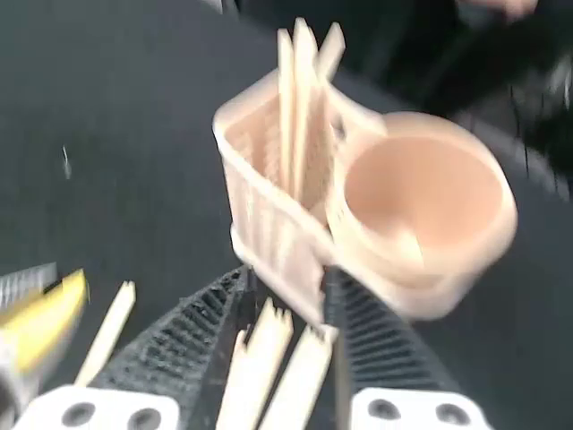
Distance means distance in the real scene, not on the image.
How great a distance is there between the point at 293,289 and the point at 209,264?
0.075 meters

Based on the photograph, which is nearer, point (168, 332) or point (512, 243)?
point (168, 332)

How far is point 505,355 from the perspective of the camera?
0.327 m

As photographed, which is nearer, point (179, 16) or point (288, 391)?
point (288, 391)

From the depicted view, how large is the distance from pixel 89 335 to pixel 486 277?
330 millimetres

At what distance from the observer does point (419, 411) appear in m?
0.074

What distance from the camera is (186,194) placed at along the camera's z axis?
1.210 ft

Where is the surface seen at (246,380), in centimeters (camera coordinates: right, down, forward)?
(-2.6, 13.0, 31.1)

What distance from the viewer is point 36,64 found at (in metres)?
0.416

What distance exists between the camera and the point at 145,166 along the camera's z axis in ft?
1.238

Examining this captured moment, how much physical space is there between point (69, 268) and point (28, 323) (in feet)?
0.424

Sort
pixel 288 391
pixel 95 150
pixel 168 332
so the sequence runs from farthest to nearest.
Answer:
1. pixel 95 150
2. pixel 288 391
3. pixel 168 332

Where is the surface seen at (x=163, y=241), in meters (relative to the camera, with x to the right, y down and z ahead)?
(-0.102, 0.028, 0.351)

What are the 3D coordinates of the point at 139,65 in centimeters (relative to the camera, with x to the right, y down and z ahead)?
(-14.7, -14.9, 42.3)

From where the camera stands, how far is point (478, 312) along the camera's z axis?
339 mm

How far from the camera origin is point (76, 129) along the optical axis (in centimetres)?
38.9

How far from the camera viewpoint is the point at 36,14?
442mm

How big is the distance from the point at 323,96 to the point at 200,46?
0.248m

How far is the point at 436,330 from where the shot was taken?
1.091ft

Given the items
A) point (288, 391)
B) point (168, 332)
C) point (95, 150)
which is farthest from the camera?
point (95, 150)

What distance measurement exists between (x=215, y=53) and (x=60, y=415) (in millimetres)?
418

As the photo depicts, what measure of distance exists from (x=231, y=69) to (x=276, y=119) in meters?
0.200

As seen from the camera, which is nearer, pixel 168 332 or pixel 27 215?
pixel 168 332
